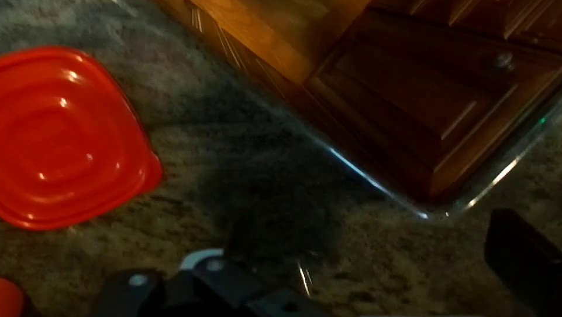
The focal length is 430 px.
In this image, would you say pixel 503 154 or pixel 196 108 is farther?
pixel 503 154

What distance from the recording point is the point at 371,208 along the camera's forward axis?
49.5 cm

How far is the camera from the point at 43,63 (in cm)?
36.8

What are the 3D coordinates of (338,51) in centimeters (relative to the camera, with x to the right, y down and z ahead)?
(21.0, -39.2, 159.2)

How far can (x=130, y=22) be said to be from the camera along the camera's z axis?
38.2 cm

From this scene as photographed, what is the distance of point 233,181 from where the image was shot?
1.477ft

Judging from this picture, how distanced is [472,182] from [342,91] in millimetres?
780

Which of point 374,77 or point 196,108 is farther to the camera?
point 374,77

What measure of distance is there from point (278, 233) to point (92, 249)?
19.6 centimetres

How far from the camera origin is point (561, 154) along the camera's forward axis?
0.54m

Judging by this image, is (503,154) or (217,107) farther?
(503,154)

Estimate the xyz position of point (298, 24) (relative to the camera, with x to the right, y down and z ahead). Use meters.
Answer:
(0.064, -0.487, 1.588)

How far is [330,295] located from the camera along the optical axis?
52.9 cm

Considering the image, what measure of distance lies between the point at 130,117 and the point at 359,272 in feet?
1.06

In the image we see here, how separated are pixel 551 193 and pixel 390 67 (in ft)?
2.04

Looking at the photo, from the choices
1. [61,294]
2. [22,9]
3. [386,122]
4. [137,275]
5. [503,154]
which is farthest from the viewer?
[386,122]

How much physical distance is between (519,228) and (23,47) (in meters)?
0.39

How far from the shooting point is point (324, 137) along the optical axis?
458 millimetres

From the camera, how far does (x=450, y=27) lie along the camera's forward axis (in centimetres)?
95.0

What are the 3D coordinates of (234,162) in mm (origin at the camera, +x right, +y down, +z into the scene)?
(-48, 4, 443)

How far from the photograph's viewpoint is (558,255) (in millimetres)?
124

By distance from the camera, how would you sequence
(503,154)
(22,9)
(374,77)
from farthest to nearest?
(374,77), (503,154), (22,9)

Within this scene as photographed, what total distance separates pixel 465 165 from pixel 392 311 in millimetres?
244
